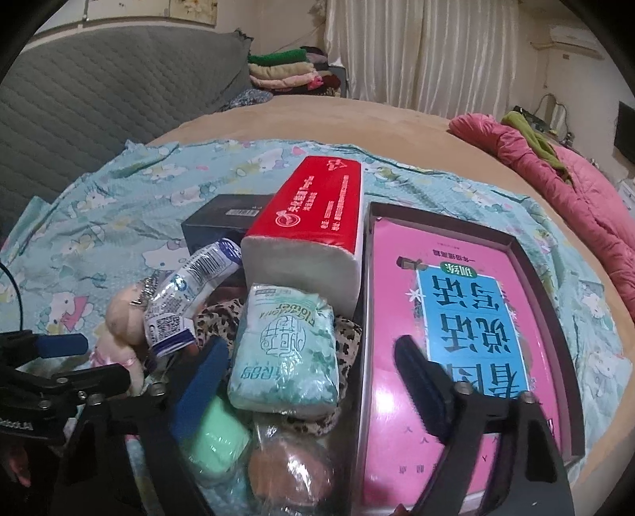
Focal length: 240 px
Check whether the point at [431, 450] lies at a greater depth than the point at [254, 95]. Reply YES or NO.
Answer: NO.
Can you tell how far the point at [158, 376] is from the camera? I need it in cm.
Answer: Looks like 12.9 cm.
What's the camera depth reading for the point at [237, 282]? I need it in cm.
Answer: The camera is 18.0 cm from the point at [237, 282].
